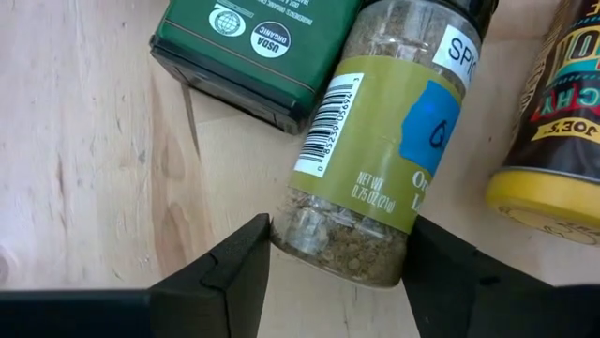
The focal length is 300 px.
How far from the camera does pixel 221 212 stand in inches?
4.91

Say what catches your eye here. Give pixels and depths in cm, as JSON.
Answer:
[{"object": "green tin", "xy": [254, 47], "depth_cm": 9.9}]

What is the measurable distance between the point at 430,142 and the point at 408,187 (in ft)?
0.046

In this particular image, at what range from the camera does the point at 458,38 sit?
84 millimetres

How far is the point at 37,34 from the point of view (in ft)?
0.421

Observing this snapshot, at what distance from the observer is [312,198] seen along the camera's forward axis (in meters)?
0.084

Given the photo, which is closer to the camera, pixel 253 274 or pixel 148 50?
pixel 253 274

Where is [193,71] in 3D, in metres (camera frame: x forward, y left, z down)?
(0.101, 0.036, -0.033)

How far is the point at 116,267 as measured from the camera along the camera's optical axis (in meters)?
0.120

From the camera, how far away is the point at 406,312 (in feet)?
0.406

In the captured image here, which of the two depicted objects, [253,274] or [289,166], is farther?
[289,166]

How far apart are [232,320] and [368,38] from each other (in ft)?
0.268

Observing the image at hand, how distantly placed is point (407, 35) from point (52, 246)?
150mm

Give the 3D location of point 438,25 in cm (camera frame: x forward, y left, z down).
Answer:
(8.2, -3.7, -4.0)

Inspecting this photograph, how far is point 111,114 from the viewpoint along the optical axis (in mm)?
126

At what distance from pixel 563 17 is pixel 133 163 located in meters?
0.180

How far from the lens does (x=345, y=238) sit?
0.080m

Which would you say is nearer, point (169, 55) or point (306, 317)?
point (169, 55)
